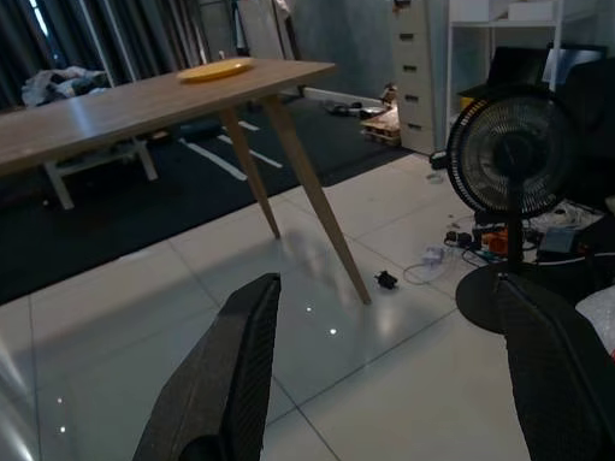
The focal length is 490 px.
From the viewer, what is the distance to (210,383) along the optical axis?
75 millimetres

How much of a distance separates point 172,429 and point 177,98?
3.676 feet

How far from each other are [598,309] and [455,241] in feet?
2.336

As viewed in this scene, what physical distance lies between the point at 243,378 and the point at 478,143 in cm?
119.1

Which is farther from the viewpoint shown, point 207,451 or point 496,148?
point 496,148

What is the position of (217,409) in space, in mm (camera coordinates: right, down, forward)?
(-13, 25, 71)

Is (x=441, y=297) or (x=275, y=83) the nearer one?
(x=275, y=83)

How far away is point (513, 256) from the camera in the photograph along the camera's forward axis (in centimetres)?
126.6

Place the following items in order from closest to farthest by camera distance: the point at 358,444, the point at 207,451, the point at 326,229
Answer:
the point at 207,451 → the point at 358,444 → the point at 326,229

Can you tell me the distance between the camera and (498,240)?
1.517 m

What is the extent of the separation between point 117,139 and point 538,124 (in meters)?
0.893

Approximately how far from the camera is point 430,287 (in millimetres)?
1460

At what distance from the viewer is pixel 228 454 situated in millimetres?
69

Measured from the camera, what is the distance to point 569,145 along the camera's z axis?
1.049m

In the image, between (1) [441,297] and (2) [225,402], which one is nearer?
(2) [225,402]

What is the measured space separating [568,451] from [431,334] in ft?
4.163

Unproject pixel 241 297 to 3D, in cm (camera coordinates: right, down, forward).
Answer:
(-1.4, 1.4, 10.4)

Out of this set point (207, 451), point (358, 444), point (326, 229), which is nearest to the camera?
point (207, 451)

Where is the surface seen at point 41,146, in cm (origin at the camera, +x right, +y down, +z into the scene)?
(-48.6, -15.4, 92.9)

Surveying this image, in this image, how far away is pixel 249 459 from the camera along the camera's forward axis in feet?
0.265

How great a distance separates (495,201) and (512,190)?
0.049 meters

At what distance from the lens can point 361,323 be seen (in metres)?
1.385

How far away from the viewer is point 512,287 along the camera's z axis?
0.107 metres
